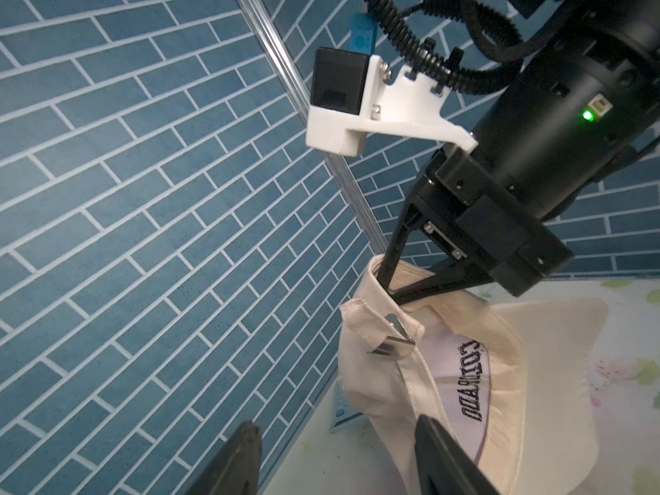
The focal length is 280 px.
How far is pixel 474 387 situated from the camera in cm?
16.5

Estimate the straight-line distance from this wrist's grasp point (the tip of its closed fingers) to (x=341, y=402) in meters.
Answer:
0.52

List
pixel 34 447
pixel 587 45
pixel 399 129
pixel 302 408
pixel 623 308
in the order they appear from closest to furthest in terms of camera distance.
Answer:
pixel 587 45 → pixel 399 129 → pixel 34 447 → pixel 623 308 → pixel 302 408

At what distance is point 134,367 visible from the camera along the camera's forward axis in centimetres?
44.3

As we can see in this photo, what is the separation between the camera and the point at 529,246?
0.12 meters

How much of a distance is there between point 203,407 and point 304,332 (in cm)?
24.6

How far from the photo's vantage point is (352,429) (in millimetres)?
500

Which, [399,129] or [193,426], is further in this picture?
[193,426]

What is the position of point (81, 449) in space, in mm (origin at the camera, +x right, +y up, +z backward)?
(-363, -276, -395)

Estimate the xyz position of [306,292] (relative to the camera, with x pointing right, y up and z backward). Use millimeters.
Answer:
(-57, -105, -669)

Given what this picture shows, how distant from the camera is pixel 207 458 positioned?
49.4cm

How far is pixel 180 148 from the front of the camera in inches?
20.82

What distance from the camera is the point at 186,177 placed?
53.0 centimetres

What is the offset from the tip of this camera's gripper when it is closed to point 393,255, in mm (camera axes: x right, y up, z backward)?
(38, 50, -85)

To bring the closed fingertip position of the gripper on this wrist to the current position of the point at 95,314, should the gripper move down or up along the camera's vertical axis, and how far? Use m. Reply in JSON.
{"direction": "down", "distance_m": 0.039}

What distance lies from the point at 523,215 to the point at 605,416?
0.39 meters

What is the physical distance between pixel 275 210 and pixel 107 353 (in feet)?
1.25

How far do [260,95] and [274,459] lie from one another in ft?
2.41

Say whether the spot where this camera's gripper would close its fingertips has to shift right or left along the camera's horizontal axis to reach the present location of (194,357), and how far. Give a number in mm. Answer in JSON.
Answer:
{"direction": "left", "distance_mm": 247}

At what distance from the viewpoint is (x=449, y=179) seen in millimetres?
121

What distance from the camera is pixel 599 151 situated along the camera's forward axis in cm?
11.5

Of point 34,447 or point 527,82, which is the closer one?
point 527,82

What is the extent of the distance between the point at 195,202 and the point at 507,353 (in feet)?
1.76

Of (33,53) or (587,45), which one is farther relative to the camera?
(33,53)

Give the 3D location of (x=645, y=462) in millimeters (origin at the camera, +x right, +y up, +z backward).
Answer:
(340, -215, -274)

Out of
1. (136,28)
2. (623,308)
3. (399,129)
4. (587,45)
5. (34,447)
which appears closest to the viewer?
(587,45)

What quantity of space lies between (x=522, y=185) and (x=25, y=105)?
2.008 feet
